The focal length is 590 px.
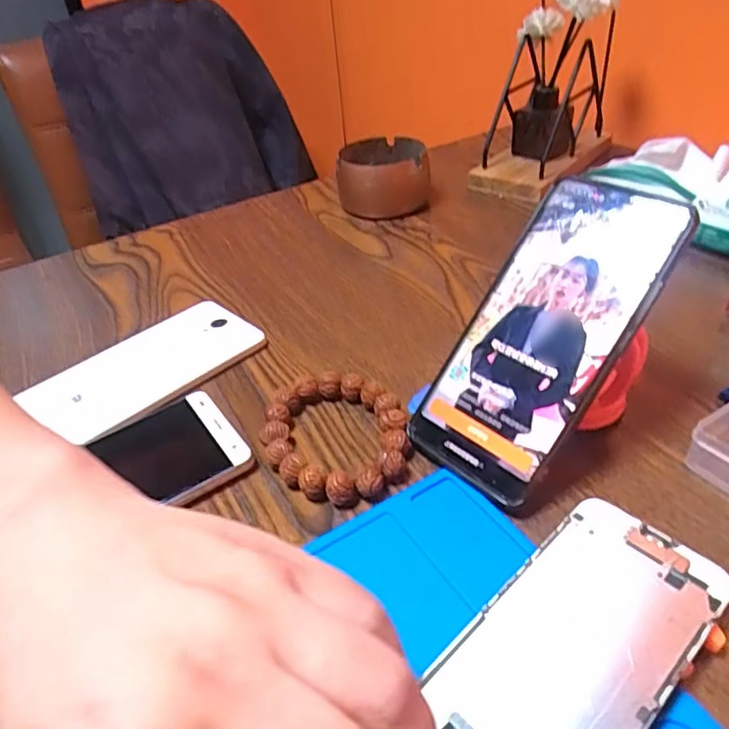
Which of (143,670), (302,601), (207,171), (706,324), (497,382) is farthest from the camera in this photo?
(207,171)

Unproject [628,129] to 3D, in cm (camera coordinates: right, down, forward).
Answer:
(28.9, -25.7, 64.9)

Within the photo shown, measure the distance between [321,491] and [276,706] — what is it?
151 millimetres

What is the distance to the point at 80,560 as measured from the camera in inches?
6.81

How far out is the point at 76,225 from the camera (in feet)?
3.420

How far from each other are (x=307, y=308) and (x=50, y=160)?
30.72 inches

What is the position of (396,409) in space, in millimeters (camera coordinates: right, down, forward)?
(17, 24, 324)

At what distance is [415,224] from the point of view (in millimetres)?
540

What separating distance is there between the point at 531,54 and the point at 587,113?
8.3 centimetres

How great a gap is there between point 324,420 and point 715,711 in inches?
8.63

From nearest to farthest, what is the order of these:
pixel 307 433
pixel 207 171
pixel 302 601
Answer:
pixel 302 601
pixel 307 433
pixel 207 171

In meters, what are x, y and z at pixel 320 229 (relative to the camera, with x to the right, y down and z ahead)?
(-0.041, -0.125, 0.552)

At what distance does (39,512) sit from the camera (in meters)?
0.187

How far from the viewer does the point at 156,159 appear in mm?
1023

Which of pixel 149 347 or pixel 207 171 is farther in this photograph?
pixel 207 171

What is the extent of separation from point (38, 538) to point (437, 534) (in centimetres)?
16.6

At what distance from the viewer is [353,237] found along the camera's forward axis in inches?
21.09

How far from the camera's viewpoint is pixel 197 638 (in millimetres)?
148

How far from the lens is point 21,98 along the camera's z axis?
3.213ft

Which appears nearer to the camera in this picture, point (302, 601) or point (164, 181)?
point (302, 601)

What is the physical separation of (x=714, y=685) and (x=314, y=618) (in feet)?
0.520

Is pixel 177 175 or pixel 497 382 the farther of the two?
pixel 177 175

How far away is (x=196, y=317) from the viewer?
42.1 centimetres
